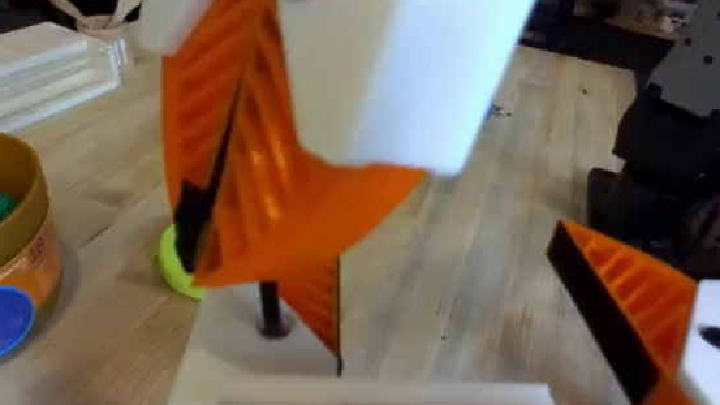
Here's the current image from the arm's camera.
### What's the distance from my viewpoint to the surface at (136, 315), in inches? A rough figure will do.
13 inches.

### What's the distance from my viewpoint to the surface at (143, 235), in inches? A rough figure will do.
15 inches.

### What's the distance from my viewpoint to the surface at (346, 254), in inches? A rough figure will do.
16 inches.

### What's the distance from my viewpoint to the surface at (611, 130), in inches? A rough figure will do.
25 inches.

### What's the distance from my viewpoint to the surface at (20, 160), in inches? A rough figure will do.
12 inches.

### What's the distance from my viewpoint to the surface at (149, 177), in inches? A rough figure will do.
17 inches.

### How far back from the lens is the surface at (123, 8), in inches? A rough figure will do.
23 inches.

